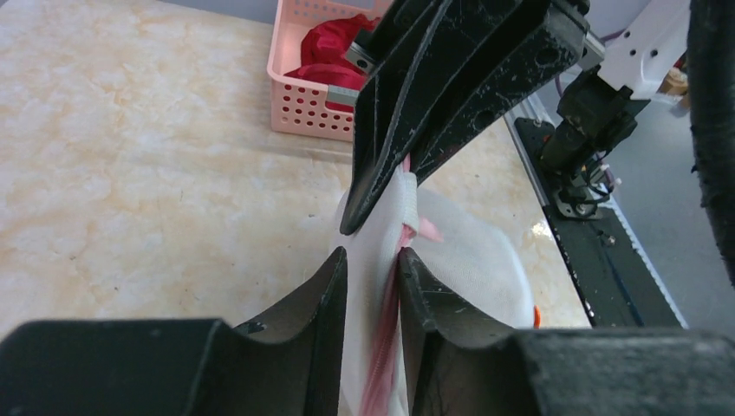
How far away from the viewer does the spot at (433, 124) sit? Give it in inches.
6.4 inches
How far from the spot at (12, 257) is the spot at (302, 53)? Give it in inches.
16.7 inches
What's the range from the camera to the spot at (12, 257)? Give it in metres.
0.294 metres
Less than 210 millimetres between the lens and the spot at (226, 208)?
nope
